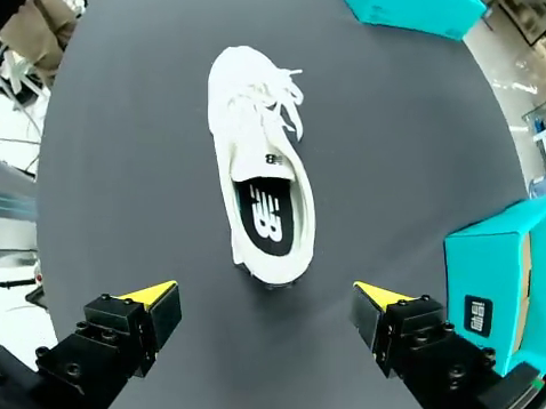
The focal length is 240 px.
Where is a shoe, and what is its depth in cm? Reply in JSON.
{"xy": [283, 237], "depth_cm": 24.4}
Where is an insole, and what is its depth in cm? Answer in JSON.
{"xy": [265, 202], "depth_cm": 24.8}
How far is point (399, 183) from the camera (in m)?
0.29
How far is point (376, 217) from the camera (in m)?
0.28
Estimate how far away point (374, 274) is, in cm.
27.1
